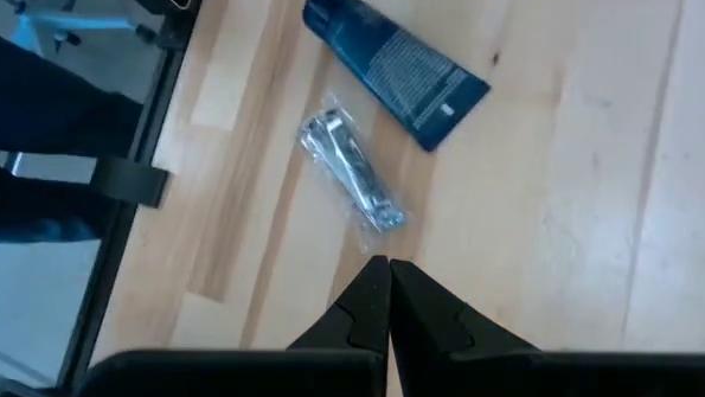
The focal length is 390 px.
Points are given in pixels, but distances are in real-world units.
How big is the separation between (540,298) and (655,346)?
4.7 centimetres

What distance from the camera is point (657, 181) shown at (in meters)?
0.171

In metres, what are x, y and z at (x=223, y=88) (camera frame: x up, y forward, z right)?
(0.070, 0.245, -0.082)

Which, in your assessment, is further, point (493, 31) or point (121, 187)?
point (121, 187)

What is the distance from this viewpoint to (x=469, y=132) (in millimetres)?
198

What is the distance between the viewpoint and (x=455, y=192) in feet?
0.638

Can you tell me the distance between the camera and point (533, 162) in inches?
7.36

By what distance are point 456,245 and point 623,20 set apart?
13.7cm

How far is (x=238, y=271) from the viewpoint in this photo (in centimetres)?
21.9

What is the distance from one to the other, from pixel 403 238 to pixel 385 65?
0.090m

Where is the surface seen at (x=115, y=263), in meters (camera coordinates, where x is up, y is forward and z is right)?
(-0.042, 0.243, -0.152)

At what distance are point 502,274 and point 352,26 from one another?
0.147 meters

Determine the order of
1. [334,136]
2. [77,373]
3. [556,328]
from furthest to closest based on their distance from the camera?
1. [77,373]
2. [334,136]
3. [556,328]

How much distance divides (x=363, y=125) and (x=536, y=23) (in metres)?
0.103

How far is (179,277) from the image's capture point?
0.750 ft

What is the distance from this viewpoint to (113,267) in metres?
0.243

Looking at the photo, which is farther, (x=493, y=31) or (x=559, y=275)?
(x=493, y=31)

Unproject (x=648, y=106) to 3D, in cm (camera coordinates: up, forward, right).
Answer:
(4.3, 17.8, 13.8)

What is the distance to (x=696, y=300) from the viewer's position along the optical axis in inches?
6.28

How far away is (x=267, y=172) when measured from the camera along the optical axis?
225 millimetres

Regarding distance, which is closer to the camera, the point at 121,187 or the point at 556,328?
the point at 556,328

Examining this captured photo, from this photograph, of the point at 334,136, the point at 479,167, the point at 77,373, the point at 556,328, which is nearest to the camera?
the point at 556,328

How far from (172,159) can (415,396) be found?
22.2 cm
